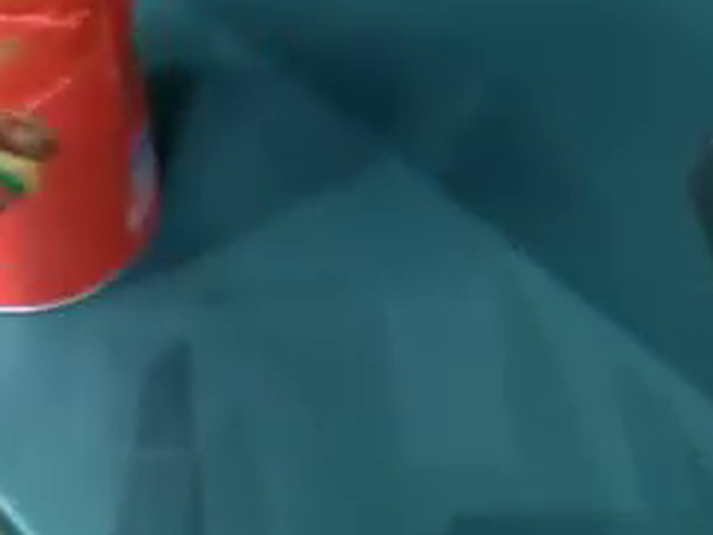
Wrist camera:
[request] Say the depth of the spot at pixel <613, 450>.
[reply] ~24.1 cm
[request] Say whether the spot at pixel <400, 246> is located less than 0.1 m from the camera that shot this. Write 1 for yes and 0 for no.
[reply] 0
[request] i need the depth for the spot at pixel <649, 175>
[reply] ~27.8 cm
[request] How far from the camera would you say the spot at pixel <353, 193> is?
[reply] ~26.5 cm
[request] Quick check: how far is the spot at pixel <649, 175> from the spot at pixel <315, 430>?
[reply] ~12.1 cm
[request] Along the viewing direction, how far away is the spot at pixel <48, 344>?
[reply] ~23.0 cm
